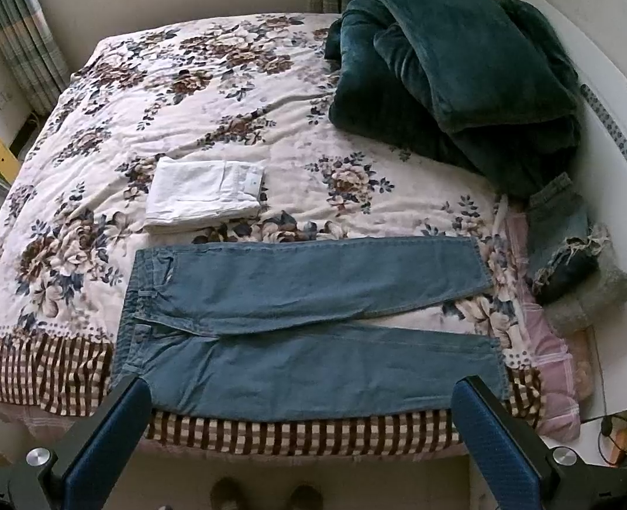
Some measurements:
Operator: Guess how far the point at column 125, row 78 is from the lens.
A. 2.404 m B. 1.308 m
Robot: B
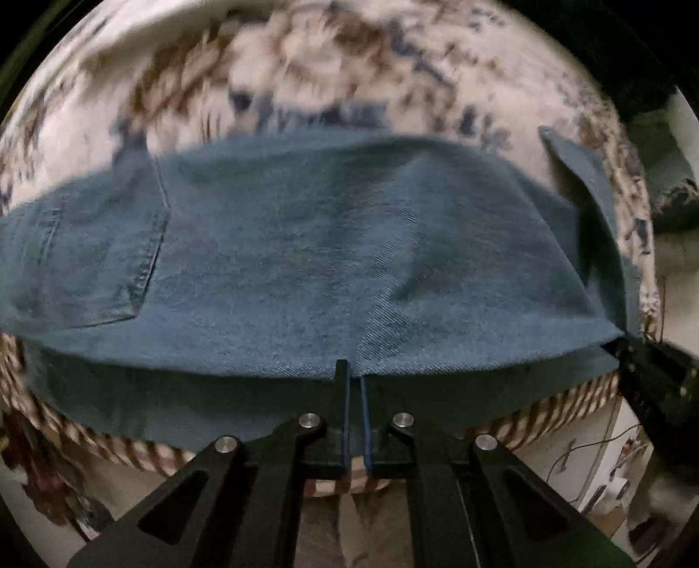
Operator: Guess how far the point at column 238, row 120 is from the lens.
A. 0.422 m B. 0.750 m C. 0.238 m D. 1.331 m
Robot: C
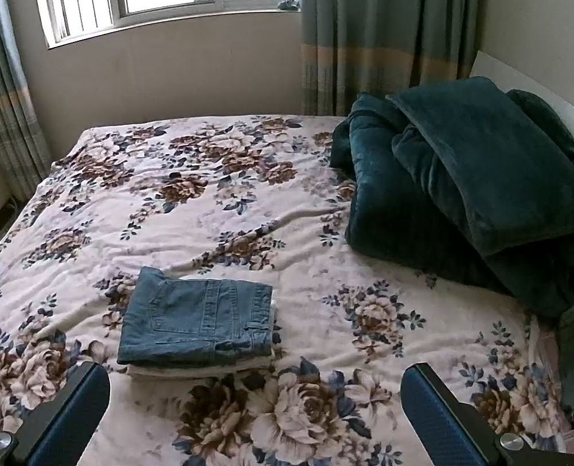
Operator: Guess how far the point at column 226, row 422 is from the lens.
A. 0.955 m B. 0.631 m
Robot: B
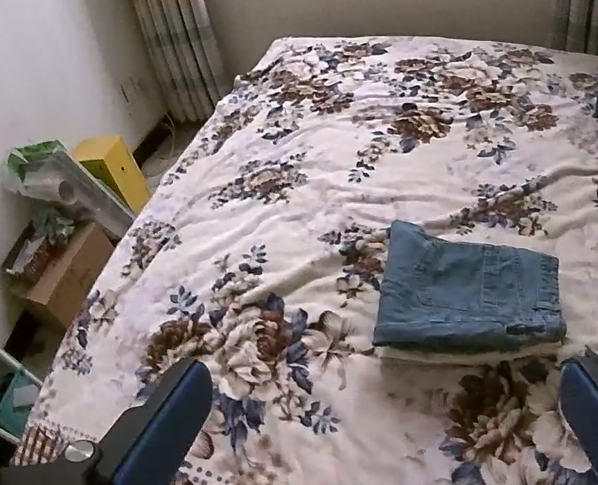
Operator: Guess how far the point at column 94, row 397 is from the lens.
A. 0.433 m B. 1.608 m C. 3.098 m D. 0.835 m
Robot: D
